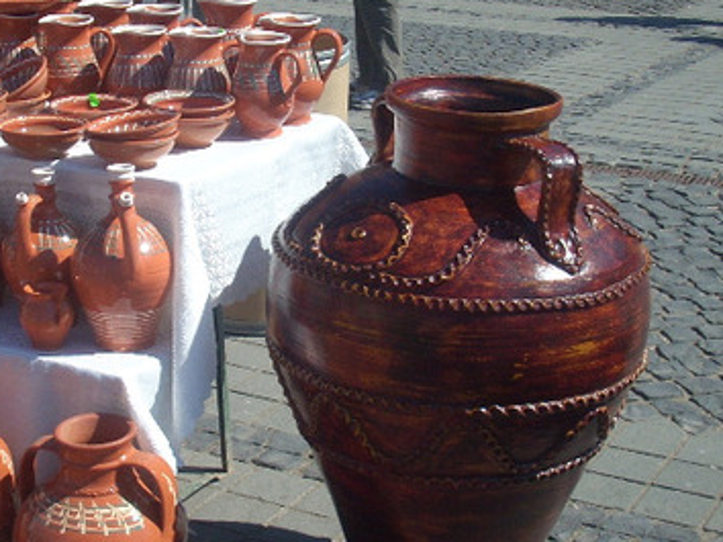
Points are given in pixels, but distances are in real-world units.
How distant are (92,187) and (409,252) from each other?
99 centimetres

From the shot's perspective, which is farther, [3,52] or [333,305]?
[3,52]

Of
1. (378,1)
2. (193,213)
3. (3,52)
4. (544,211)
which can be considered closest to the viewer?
(544,211)

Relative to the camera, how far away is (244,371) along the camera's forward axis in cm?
436

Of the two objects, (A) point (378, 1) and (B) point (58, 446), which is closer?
(B) point (58, 446)

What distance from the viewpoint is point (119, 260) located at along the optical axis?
2900 mm

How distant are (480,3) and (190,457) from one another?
7.38 metres

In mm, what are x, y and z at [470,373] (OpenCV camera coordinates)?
(208, 195, 2539)

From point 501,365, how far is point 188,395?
3.00ft

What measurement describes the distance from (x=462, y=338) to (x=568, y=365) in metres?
0.23

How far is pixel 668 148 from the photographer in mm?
6764

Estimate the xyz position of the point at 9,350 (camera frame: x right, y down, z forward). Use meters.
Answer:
(-0.82, 0.19, 3.00)

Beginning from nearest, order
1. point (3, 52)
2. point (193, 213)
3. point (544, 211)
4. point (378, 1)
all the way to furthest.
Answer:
point (544, 211), point (193, 213), point (3, 52), point (378, 1)

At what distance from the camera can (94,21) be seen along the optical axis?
386 centimetres

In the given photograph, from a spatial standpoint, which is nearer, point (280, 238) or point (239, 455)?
point (280, 238)

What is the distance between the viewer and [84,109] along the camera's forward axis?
345 centimetres

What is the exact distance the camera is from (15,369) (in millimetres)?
2982

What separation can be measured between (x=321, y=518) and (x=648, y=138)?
4.04 m

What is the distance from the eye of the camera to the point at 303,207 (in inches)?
114

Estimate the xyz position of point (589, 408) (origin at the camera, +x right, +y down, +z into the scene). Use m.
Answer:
(0.45, 0.27, 2.66)

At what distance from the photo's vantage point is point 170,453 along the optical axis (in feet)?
9.68

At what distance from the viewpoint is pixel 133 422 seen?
2878 mm

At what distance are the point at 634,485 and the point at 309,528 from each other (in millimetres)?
925
